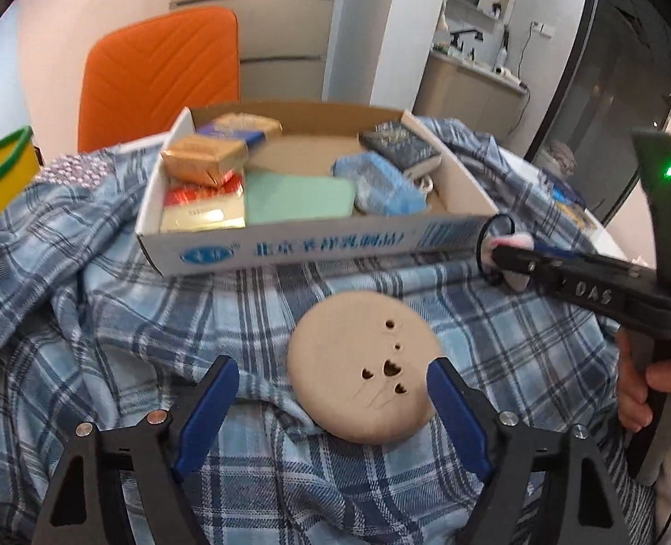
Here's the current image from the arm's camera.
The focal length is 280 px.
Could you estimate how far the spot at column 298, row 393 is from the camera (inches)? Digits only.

4.5

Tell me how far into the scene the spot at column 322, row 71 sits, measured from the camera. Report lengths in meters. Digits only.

0.811

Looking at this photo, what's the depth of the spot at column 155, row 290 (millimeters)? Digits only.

150

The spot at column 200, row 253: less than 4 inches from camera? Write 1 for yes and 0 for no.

0

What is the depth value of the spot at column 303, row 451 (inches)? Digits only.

4.3

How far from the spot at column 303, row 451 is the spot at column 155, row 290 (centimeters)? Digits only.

12.7

